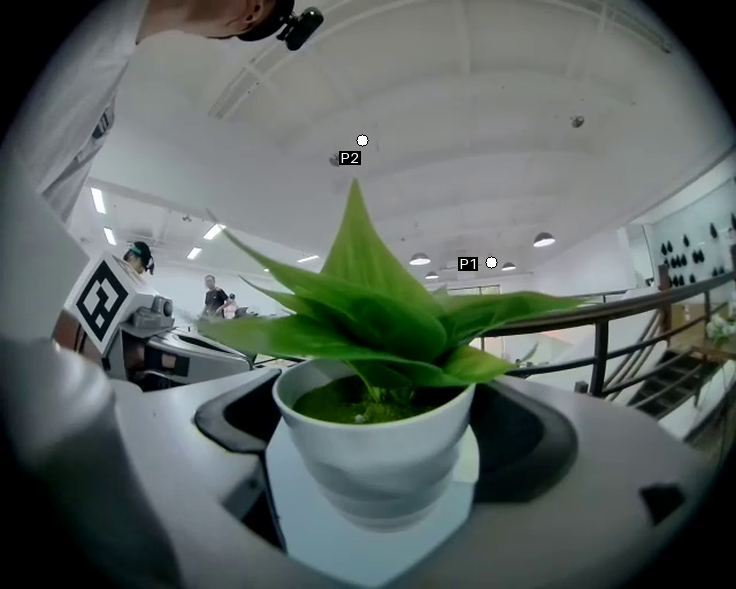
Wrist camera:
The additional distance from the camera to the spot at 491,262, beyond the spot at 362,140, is 3.6 meters.
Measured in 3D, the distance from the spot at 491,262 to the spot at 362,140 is 6.1 meters.
